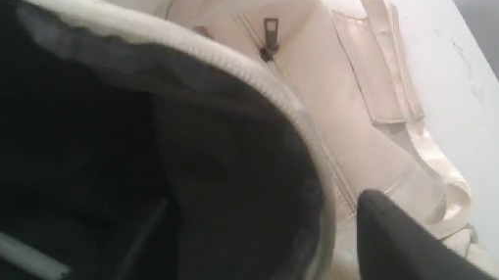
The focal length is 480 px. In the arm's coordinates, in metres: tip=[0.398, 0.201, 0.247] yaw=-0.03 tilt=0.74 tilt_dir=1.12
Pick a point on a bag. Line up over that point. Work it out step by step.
Bag: pixel (159, 174)
Where the gripper would land: (135, 248)
Error right in the picture ~ 0.009 m
Error up in the picture ~ 0.045 m
Picture right, in the arm's axes = (cos(yaw), sin(yaw)) = (cos(-0.03), sin(-0.03)) = (1.000, -0.030)
Picture up, in the arm's axes = (-sin(yaw), cos(yaw)) = (0.030, 1.000)
Move = error right * picture right + error up * picture up = 0.009 * (1.000, -0.030) + 0.045 * (0.030, 1.000) = (0.010, 0.045) m
Goal = tip + move = (0.398, 0.201) + (0.010, 0.045) = (0.408, 0.246) m
Distance to move = sqrt(0.010**2 + 0.045**2) = 0.046 m
Lined up already (within 0.02 m)? 0.046 >= 0.02, so no
